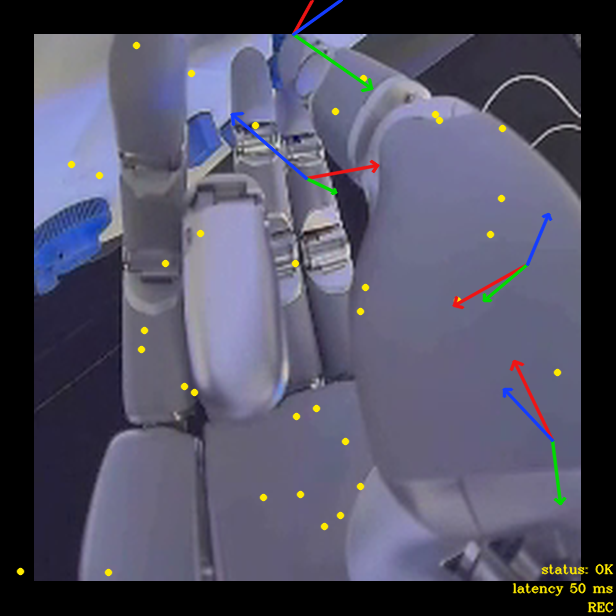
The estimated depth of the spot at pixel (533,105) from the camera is 0.514m.
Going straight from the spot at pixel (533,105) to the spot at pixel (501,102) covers 0.065m.
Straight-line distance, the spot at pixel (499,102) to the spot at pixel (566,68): 0.154m.
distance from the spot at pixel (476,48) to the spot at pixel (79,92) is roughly 0.653m
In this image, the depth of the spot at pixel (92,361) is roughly 0.754m.
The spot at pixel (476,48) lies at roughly 0.513m from the camera.
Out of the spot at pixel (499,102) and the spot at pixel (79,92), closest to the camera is the spot at pixel (79,92).
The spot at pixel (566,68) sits 0.464m from the camera.
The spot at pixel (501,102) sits 0.532m from the camera.
